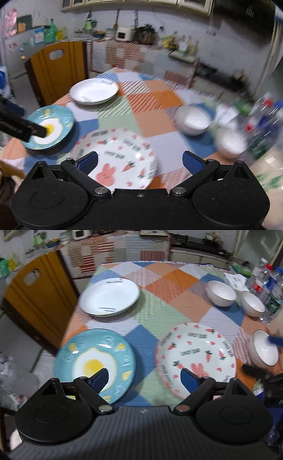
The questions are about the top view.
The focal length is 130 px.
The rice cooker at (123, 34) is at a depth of 144.3 centimeters.
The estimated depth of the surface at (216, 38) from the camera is 119.5 centimeters.
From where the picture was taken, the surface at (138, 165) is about 30.8 centimeters away.
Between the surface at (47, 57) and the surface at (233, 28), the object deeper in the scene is the surface at (233, 28).
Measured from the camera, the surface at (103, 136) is 35.3 centimeters away.
